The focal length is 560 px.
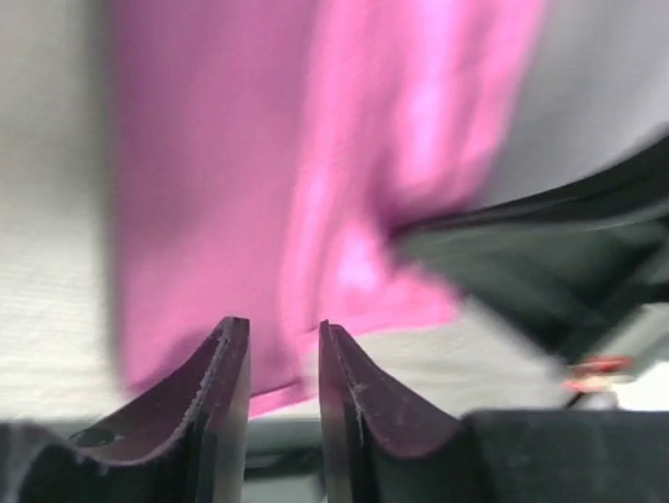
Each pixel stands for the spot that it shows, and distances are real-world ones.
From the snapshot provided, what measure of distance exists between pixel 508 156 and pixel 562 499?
25.5 cm

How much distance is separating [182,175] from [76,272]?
0.151 ft

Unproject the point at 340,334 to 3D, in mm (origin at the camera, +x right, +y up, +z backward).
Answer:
(1, -20, -133)

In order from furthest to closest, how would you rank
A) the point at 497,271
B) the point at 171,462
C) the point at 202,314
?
the point at 497,271 > the point at 202,314 > the point at 171,462

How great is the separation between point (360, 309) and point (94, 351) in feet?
0.387

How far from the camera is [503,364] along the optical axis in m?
0.372

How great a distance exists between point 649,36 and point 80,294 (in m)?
0.289

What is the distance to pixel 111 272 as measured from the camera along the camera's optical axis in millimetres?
180

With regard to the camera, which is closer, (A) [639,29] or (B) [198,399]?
(B) [198,399]

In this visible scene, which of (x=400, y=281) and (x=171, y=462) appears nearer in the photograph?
(x=171, y=462)

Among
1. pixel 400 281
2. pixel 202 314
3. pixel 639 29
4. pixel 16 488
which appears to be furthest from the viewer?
pixel 639 29

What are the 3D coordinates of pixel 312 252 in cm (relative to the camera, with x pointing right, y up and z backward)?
(-0.9, -0.1, -22.4)

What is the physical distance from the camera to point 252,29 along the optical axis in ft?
0.554

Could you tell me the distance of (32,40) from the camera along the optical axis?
0.137 m

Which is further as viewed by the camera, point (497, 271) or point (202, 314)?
point (497, 271)

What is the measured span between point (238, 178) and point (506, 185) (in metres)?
0.147

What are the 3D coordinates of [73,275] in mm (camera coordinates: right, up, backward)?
(-83, -8, -173)

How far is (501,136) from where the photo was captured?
260mm

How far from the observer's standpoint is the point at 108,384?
20.1 cm

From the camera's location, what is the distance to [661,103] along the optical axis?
0.325 metres

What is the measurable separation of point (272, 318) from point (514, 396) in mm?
247

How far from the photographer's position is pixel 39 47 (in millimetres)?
138

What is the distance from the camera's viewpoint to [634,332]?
8.26 inches
